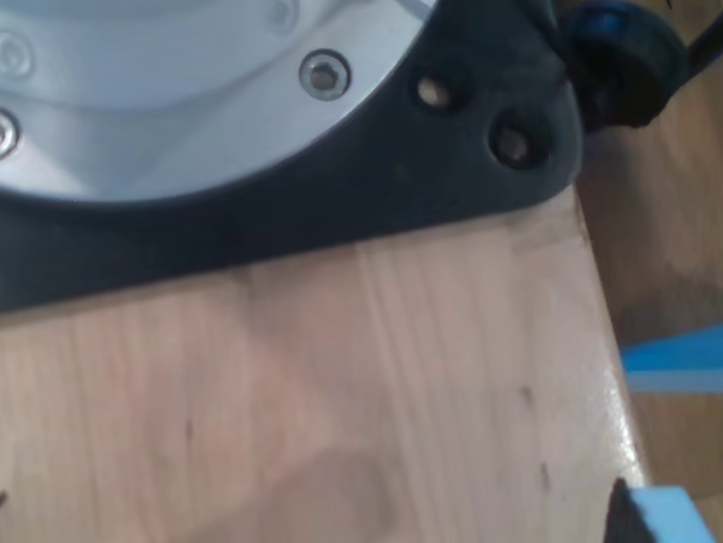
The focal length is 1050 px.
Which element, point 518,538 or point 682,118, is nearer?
point 518,538

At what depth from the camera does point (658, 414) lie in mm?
985

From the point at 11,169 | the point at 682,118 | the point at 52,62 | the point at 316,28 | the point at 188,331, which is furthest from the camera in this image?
the point at 682,118

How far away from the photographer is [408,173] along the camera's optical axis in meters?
0.185

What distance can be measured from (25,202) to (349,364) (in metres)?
0.061

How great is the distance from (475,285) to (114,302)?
0.208 ft

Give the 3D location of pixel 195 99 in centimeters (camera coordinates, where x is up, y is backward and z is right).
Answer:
(2.2, -13.2, -2.1)

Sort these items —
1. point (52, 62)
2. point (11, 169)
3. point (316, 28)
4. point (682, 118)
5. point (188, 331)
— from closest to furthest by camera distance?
point (52, 62), point (316, 28), point (11, 169), point (188, 331), point (682, 118)

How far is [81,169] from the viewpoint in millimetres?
159

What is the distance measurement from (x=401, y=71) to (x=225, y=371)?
0.194ft

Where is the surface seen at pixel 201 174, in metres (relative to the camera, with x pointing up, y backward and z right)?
(0.015, -0.163, -0.025)

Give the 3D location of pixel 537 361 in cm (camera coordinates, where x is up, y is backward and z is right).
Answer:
(-1.6, -19.0, 3.1)

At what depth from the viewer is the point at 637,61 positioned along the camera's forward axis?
186 mm

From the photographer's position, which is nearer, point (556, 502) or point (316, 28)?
point (316, 28)

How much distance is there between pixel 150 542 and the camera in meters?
0.177

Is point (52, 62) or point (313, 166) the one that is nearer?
point (52, 62)

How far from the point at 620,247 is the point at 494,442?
83.2 cm

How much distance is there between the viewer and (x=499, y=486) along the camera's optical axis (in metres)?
0.187

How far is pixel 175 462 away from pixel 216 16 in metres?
0.094

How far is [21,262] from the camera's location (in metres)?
0.169

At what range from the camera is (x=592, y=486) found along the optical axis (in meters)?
0.189

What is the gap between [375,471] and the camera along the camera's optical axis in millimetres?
184

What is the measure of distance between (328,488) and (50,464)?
4.7 centimetres
